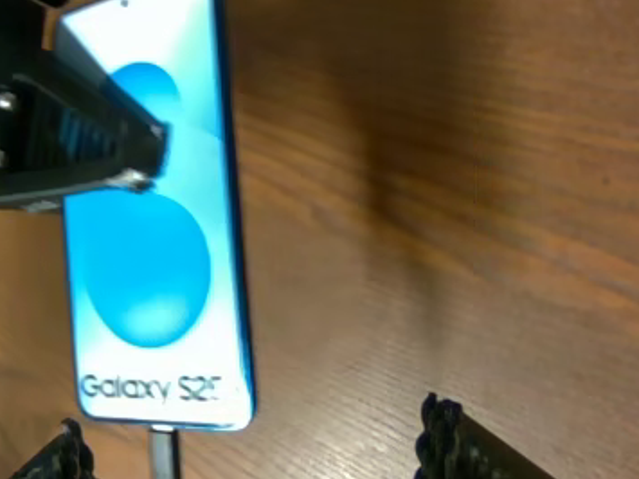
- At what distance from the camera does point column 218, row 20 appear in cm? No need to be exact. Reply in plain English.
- Maybe 19 centimetres.
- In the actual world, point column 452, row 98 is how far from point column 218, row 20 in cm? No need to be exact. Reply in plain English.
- 17 centimetres
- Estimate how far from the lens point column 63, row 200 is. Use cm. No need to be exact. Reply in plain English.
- Its depth is about 21 centimetres.
